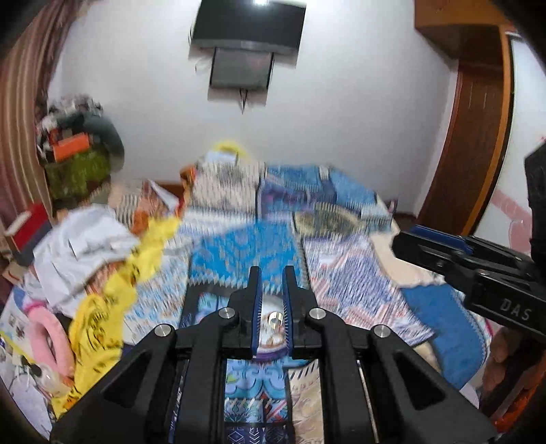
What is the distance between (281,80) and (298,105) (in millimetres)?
234

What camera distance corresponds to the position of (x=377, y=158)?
1680 millimetres

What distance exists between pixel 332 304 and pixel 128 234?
71.4 cm

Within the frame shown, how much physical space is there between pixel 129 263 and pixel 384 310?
555 millimetres

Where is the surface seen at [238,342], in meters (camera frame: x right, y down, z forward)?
(-0.013, 0.045, 0.068)

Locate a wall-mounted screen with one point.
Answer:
[246,30]

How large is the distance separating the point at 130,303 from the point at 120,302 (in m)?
0.075

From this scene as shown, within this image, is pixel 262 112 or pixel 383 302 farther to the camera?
pixel 262 112

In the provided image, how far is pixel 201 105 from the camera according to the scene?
4.152 ft

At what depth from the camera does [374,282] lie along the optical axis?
33.7cm

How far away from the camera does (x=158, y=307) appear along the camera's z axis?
296 millimetres

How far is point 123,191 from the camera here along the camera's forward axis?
2.823 feet

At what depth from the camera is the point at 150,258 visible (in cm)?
42.1

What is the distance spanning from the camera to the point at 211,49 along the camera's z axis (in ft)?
3.430

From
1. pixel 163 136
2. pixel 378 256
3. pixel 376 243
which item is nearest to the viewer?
pixel 378 256

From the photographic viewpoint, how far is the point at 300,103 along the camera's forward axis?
4.466ft

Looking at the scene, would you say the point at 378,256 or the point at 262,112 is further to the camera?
the point at 262,112

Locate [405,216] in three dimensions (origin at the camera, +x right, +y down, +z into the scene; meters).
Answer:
(1.532, -0.048, 2.108)
